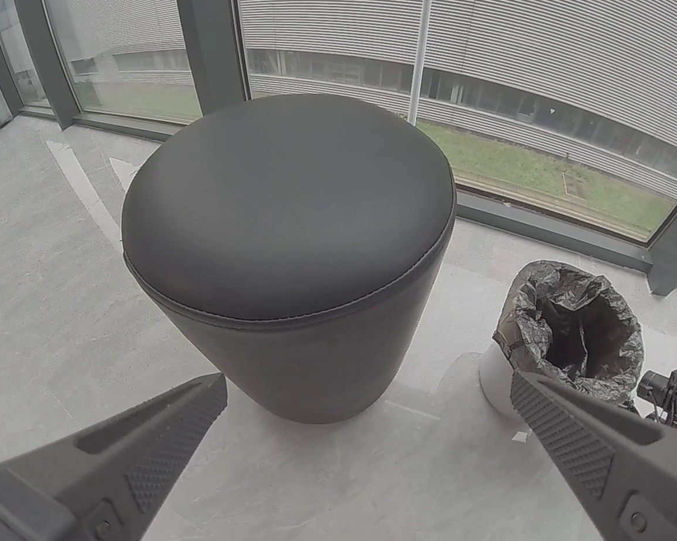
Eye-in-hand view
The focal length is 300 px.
Q1. How big is the depth gap between pixel (487, 360) and pixel (281, 189)?
A1. 0.29 m.

Q2. Find which of pixel (221, 493) and pixel (325, 276) lies farther from the camera.
A2. Pixel (221, 493).

Q3. Distance to pixel (384, 100) exceeds distance to pixel (363, 432) by how much?
A3. 0.21 m.

Q4. What's the camera depth reading for pixel (411, 218)?
A4. 0.22 m.

Q5. If I drew a straight line from pixel (325, 276) to pixel (363, 432), how long would it be?
A5. 0.45 m.

